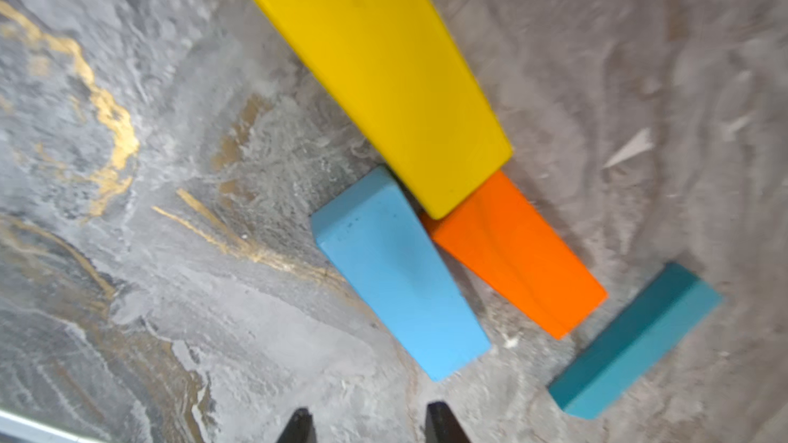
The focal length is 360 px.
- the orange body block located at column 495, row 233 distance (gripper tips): 6 cm
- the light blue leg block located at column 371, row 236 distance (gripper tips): 5 cm
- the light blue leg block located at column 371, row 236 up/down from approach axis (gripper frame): up: 4 cm
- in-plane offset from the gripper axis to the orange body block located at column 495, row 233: right: 4 cm / up: 3 cm
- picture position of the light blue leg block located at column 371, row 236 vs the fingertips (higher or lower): higher
